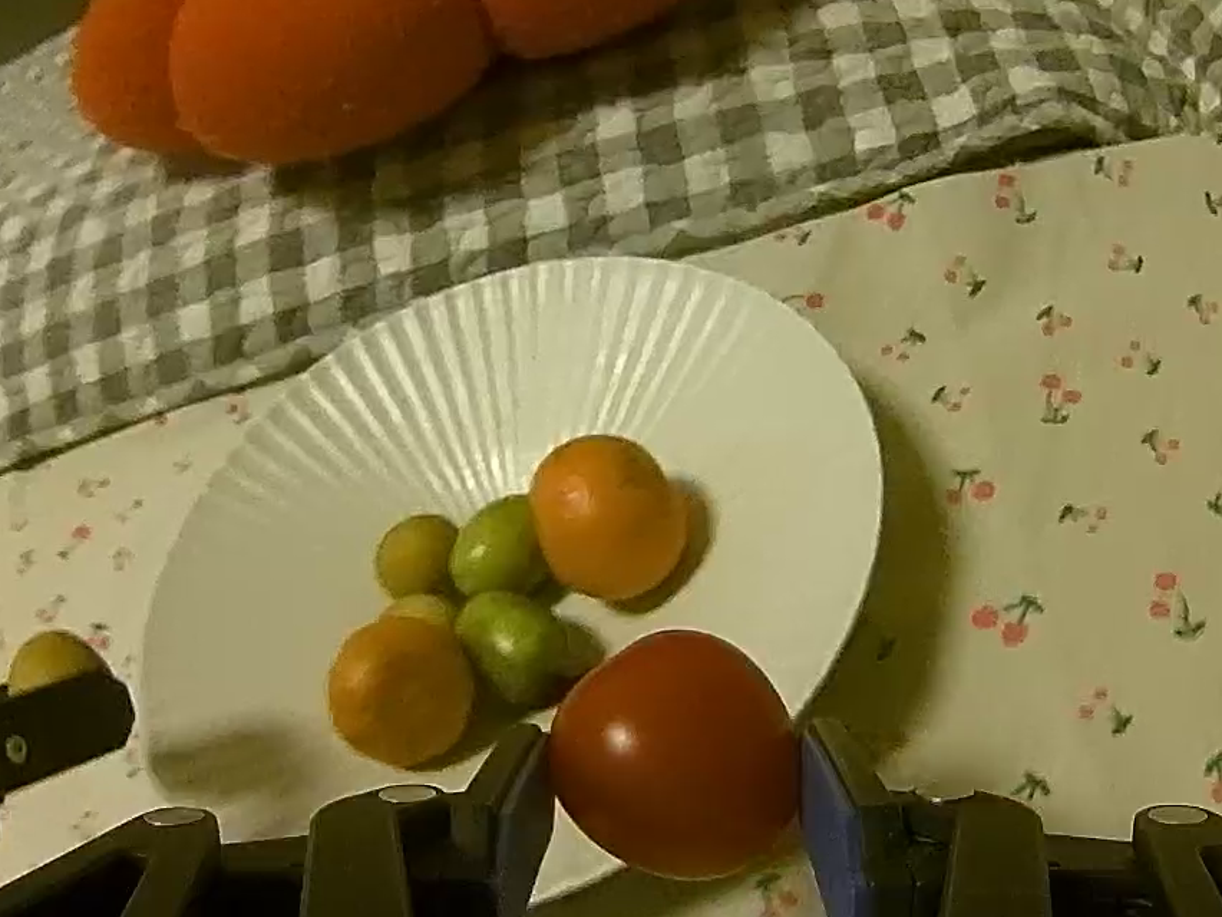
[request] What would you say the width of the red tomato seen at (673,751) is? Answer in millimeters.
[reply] Roughly 31 mm.
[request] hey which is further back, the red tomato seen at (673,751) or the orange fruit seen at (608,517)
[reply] The orange fruit.
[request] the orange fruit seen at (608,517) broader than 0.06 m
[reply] Nope.
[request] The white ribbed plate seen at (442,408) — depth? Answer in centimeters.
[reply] Roughly 34.3 cm.
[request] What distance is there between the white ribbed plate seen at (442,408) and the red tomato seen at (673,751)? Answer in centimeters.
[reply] Roughly 23.2 cm.
